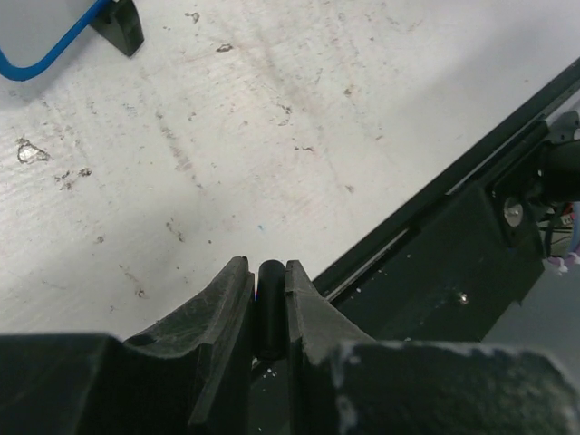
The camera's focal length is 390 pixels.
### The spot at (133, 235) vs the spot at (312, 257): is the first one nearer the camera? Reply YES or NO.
YES

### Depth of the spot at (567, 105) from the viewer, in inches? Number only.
18.1

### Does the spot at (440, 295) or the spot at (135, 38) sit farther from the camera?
spot at (440, 295)

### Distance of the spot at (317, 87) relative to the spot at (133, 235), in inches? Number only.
6.1

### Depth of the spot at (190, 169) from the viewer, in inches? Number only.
8.8

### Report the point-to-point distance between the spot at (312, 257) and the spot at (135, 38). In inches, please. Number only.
6.5

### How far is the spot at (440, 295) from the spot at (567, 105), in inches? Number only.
12.0

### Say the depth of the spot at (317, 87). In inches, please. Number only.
10.7

